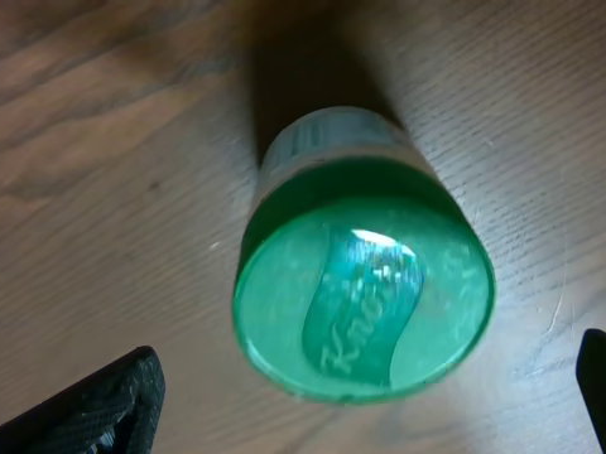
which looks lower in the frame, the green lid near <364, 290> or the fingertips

the fingertips

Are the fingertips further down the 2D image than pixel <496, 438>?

no

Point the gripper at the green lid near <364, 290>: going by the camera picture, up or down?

up

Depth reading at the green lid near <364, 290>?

98 millimetres

